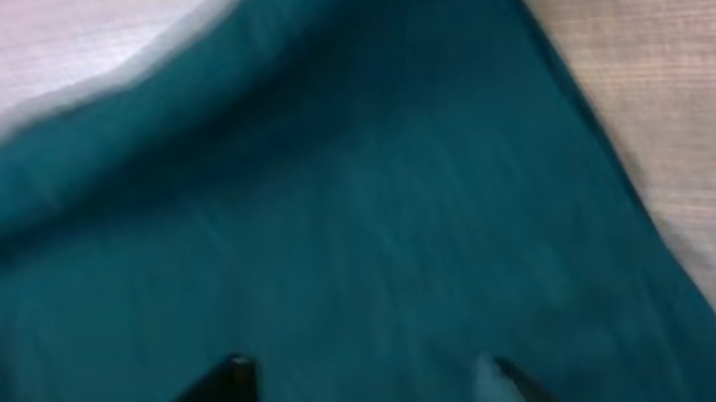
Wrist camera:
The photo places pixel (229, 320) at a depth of 22 cm.
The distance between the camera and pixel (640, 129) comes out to 16 cm.
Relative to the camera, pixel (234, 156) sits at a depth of 23 cm.
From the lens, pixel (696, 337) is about 15 cm away.
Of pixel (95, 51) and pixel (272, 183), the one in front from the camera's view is pixel (272, 183).
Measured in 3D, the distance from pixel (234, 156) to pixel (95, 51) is 12 cm.
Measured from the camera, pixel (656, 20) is 17 cm away.
